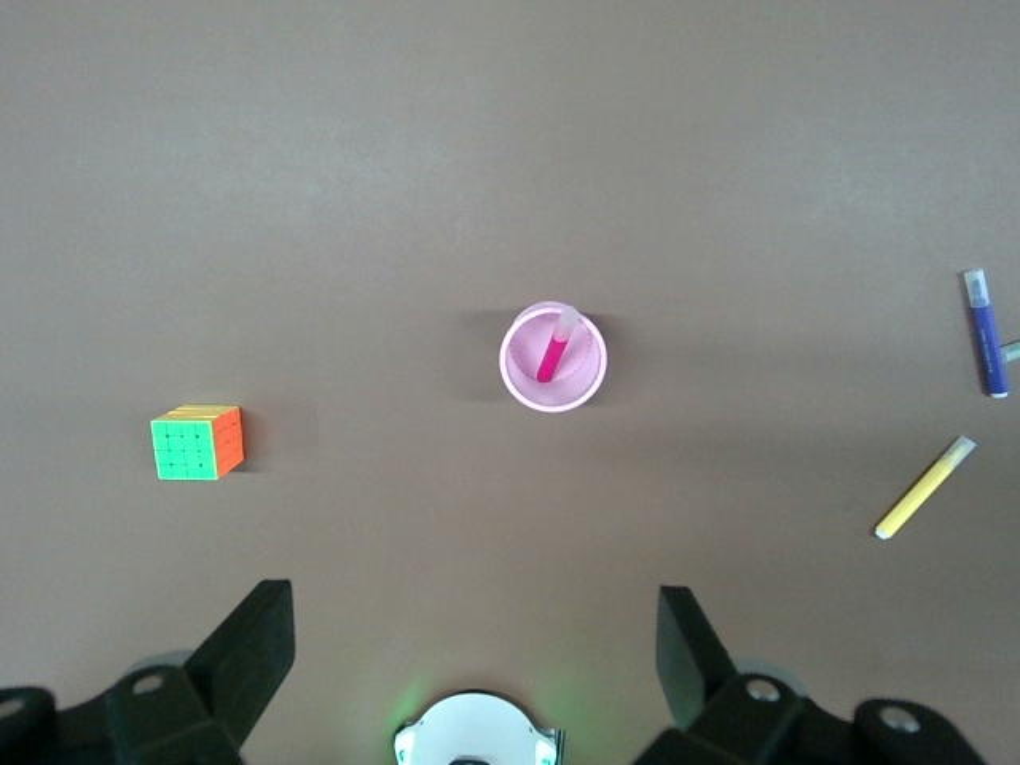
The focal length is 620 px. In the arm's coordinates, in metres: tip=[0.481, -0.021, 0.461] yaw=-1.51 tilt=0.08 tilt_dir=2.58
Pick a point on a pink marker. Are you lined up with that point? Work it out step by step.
Pink marker: at (552, 346)
Spot straight below the gripper: (524, 392)
Gap right in the image ≈ 0.025 m
Gap up in the image ≈ 0.040 m
Image right, in the arm's axes = (cos(yaw), sin(yaw)) = (cos(-1.51), sin(-1.51)) = (0.061, -0.998)
Image up, in the arm's axes = (-sin(yaw), cos(yaw)) = (0.998, 0.061)
Move = gap right * image right + gap up * image up = 0.025 * (0.061, -0.998) + 0.040 * (0.998, 0.061) = (0.041, -0.023) m
Target = tip + move = (0.481, -0.021) + (0.041, -0.023) = (0.522, -0.044) m
Distance to move = sqrt(0.041^2 + (-0.023)^2) = 0.047 m
Lined up (within 0.02 m)? 0.047 >= 0.02, so no
